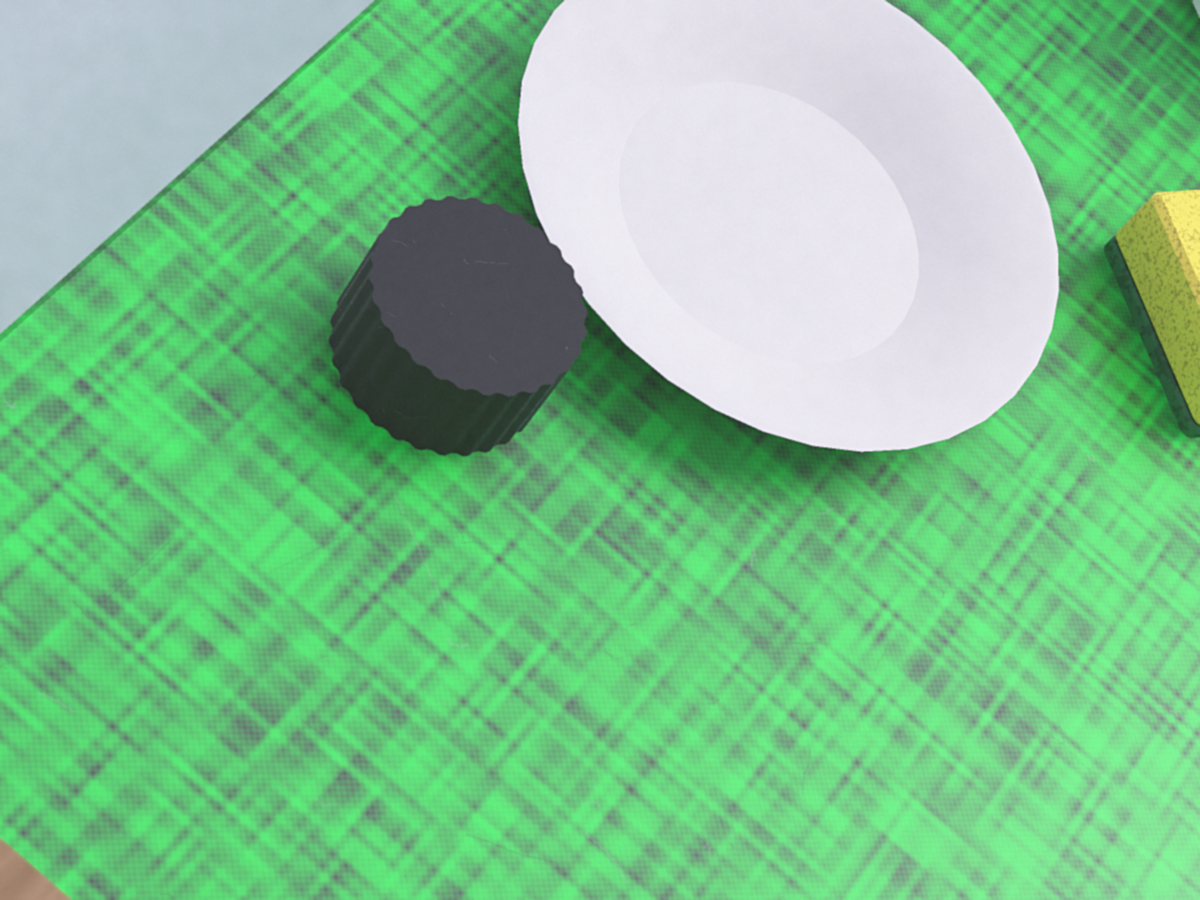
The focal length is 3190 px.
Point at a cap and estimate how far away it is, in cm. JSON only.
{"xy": [457, 326], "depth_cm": 78.5}
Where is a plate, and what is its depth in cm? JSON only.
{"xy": [793, 211], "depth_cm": 88.5}
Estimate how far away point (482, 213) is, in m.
0.81
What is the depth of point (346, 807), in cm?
74.3
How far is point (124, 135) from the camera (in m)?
1.62
